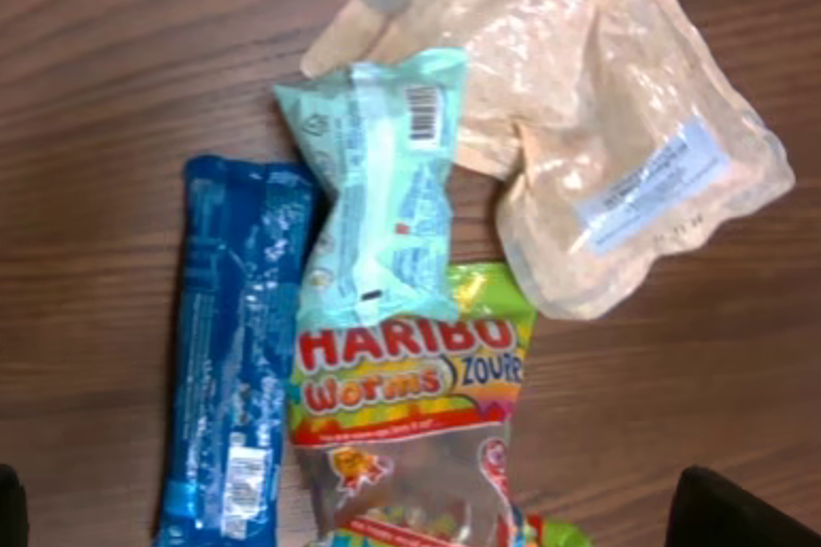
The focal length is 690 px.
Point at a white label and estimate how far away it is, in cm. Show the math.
Location: (685, 164)
Opposite edges: (587, 237), (715, 141)
Apparent size = √((715 − 587)² + (237 − 141)²) = 160 px
Real size ≈ 7.6 cm
Depth = focal length × real size / apparent size = 690 × 7.6 / 160 = 32.8 cm
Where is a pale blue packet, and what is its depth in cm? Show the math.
Location: (373, 113)
Opposite edges: (370, 64), (388, 315)
Apparent size = √((388 − 370)² + (315 − 64)²) = 252 px
Real size ≈ 11.5 cm
Depth = focal length × real size / apparent size = 690 × 11.5 / 252 = 31.5 cm
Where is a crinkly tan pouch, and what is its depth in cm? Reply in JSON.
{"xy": [611, 122], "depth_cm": 32.7}
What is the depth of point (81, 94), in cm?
31.4
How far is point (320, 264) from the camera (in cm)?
31.3
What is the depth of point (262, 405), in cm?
32.2
